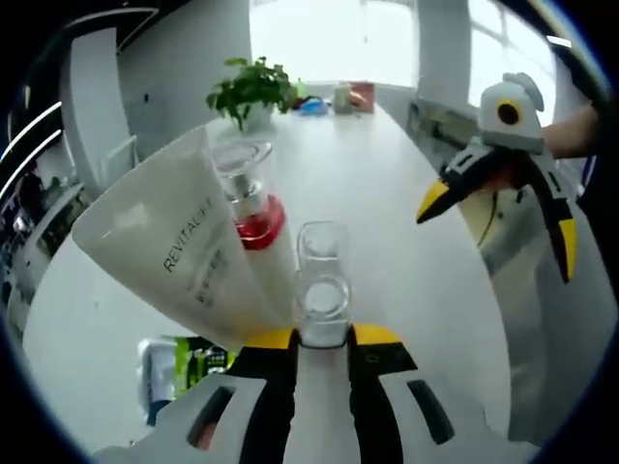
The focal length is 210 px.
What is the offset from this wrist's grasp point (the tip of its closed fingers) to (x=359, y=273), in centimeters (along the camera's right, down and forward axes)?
(5.6, -0.1, 11.2)

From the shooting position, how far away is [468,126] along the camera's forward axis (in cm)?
151.0

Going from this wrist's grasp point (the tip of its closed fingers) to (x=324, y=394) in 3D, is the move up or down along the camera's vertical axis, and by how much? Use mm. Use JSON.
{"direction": "down", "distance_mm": 93}

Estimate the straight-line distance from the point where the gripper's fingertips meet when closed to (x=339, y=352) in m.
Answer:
0.082

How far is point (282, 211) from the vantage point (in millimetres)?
125

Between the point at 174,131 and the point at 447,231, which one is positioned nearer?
the point at 447,231

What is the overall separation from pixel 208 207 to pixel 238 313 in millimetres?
50

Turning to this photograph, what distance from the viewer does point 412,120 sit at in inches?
69.17

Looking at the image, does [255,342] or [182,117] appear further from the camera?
[182,117]

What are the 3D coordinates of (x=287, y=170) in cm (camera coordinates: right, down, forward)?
(-5.9, -13.5, 44.3)

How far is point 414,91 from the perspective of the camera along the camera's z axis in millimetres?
1628

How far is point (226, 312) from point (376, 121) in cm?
96.3

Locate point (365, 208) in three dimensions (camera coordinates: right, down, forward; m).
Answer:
(0.083, -0.038, 0.328)

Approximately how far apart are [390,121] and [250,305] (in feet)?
3.280

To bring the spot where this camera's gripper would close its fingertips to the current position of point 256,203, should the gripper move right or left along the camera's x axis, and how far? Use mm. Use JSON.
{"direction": "left", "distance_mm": 29}

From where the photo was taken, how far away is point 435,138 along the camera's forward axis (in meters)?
1.718

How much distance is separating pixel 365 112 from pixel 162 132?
2.866 meters

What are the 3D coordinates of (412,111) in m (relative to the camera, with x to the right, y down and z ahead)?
(1.027, -1.250, 1.707)

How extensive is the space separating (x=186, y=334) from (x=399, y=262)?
27.2cm

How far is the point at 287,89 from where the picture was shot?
68.7 centimetres

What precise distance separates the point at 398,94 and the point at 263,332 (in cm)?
237.3

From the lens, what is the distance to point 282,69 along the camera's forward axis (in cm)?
73.6

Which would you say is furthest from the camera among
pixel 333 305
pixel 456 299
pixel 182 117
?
pixel 182 117

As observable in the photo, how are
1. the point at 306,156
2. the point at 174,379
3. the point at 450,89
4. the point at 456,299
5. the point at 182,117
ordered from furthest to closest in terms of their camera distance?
the point at 182,117, the point at 450,89, the point at 306,156, the point at 456,299, the point at 174,379

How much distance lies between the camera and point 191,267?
0.190 ft

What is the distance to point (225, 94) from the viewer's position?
0.620 m

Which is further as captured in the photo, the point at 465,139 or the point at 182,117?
the point at 182,117
